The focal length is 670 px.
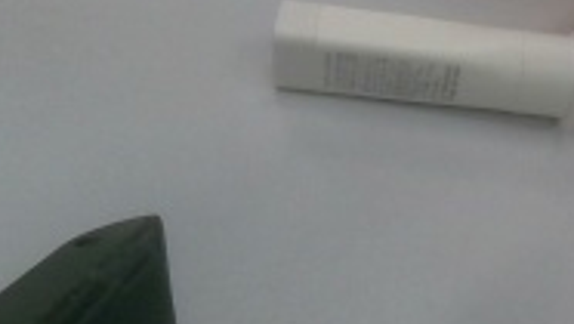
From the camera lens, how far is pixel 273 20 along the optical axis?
22.7 centimetres

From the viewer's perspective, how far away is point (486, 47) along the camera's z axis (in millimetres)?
186

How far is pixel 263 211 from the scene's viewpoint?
17.0 centimetres

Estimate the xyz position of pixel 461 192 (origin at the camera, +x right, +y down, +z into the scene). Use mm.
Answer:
(47, 8, 177)

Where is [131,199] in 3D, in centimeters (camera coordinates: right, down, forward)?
(-3.7, 0.9, 17.2)

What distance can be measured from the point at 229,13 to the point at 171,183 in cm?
7.4

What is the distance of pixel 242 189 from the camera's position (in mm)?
175

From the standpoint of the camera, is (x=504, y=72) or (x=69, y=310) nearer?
(x=69, y=310)

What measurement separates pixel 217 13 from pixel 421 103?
0.074m

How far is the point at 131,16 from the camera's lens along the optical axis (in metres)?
0.223

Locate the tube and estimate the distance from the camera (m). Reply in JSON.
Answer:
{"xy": [427, 63], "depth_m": 0.187}

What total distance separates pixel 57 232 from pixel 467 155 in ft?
0.352

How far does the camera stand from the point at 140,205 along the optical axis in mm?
171

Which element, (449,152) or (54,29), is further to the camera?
(54,29)

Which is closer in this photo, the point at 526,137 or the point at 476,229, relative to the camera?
the point at 476,229

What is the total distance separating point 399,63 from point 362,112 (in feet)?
0.061

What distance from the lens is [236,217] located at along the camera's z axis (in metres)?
0.169

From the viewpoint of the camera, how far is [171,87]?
0.201 metres
